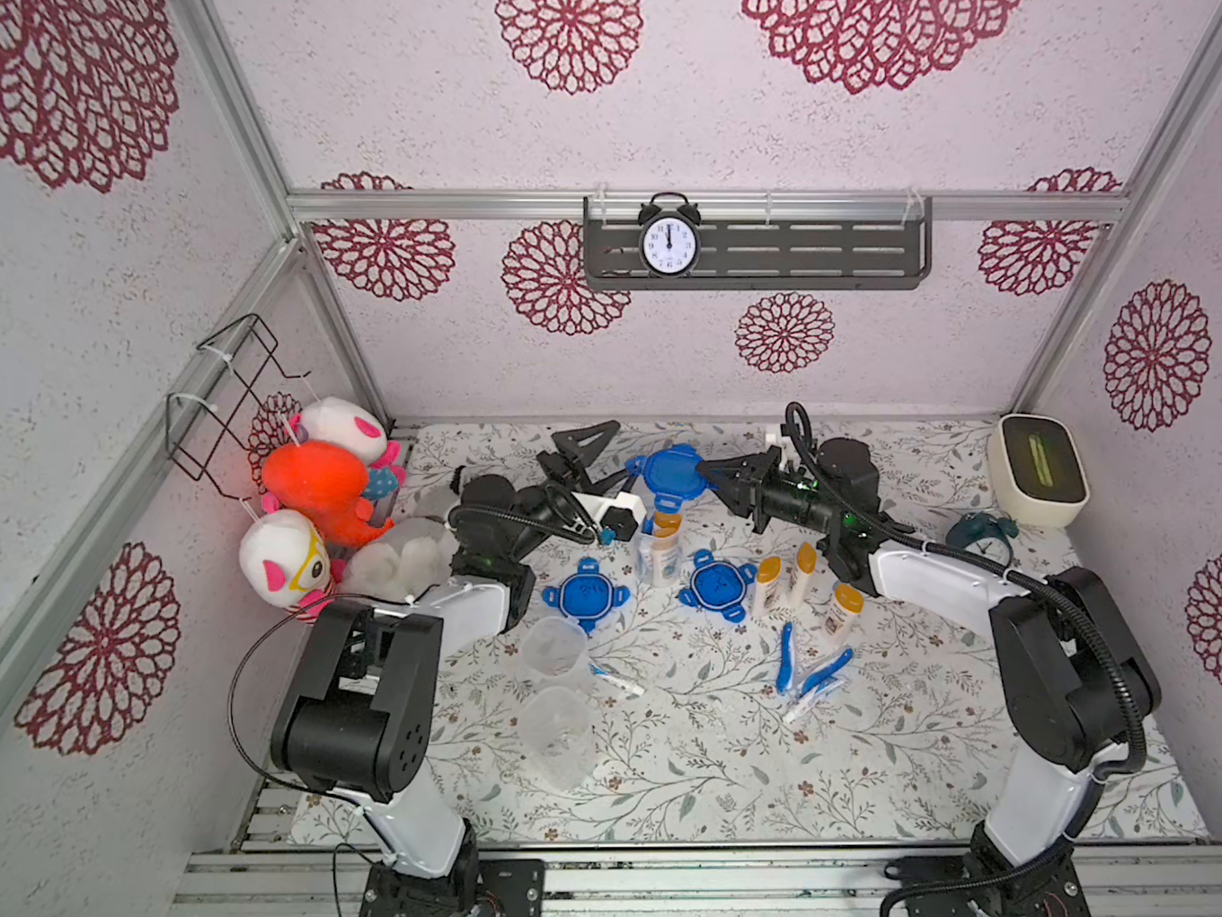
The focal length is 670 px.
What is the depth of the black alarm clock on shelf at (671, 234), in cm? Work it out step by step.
True size ≈ 12.6 cm
Endpoints: (671, 191), (671, 277)
Size in pixels = 277 - 191 = 86 px
Depth = focal length × true size / size in pixels = 670 × 12.6 / 86 = 98.2 cm
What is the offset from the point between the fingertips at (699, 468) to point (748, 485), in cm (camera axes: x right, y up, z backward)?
5.4, -2.1, 8.0
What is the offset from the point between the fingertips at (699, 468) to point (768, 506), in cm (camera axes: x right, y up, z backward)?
8.0, -4.6, 6.2
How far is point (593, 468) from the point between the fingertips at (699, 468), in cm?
15.3
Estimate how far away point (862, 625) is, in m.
0.980
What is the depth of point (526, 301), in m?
1.091
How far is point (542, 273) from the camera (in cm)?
105.5
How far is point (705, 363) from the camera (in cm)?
120.8
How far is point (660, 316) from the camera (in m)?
1.120
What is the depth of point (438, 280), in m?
1.058
